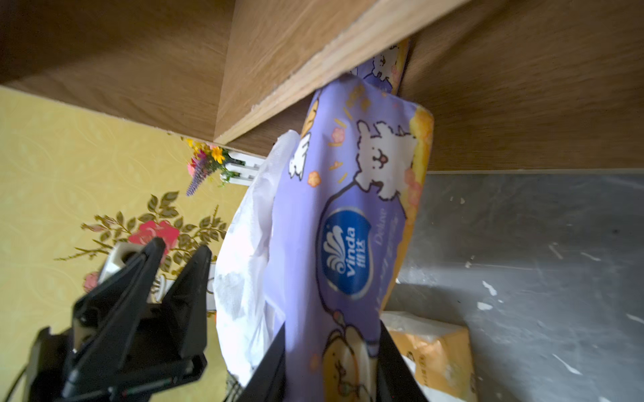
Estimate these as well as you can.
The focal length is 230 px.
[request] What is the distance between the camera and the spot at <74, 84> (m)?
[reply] 0.18 meters
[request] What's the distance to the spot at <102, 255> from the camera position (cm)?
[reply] 57 centimeters
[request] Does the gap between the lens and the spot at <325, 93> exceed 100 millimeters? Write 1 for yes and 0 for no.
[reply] 0
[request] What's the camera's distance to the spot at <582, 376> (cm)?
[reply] 13 centimeters
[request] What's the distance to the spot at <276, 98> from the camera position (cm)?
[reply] 11 centimeters
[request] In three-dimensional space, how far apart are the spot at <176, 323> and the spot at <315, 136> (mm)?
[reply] 203 millimeters
